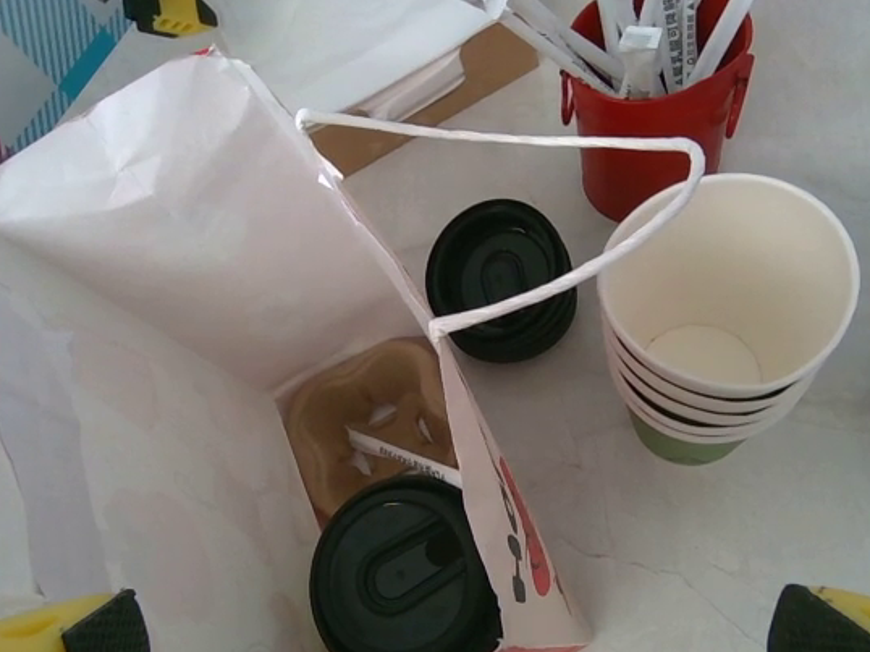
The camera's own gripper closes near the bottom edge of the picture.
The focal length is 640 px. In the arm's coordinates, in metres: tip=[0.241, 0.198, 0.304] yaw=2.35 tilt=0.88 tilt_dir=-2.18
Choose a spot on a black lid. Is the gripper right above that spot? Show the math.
Black lid: pixel (498, 251)
Where the gripper would land: (504, 633)
Offset right in the picture ≈ -0.024 m
Offset up in the picture ≈ 0.232 m
Picture right, in the arm's axes = (cos(yaw), sin(yaw)) = (cos(2.35), sin(2.35)) = (-0.703, 0.711)
Picture up, in the arm's axes = (-sin(yaw), cos(yaw)) = (-0.711, -0.703)
Move = offset right × picture right + offset up × picture up = -0.024 × (-0.703, 0.711) + 0.232 × (-0.711, -0.703) = (-0.148, -0.180) m
Target = tip + move = (0.241, 0.198) + (-0.148, -0.180) = (0.093, 0.018) m
Length of the move = √((-0.148)² + (-0.180)²) = 0.233 m
Lined up (within 0.02 m)? 0.233 ≥ 0.02, so no
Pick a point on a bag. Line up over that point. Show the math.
Bag: pixel (168, 261)
Where the gripper would land: (504, 633)
Offset right in the picture ≈ -0.147 m
Offset up in the picture ≈ 0.151 m
Picture right, in the arm's axes = (cos(yaw), sin(yaw)) = (cos(2.35), sin(2.35)) = (-0.703, 0.711)
Picture up, in the arm's axes = (-sin(yaw), cos(yaw)) = (-0.711, -0.703)
Move = offset right × picture right + offset up × picture up = -0.147 × (-0.703, 0.711) + 0.151 × (-0.711, -0.703) = (-0.004, -0.211) m
Target = tip + move = (0.241, 0.198) + (-0.004, -0.211) = (0.237, -0.013) m
Length of the move = √((-0.004)² + (-0.211)²) = 0.211 m
Lined up already (within 0.02 m)? 0.211 ≥ 0.02, so no
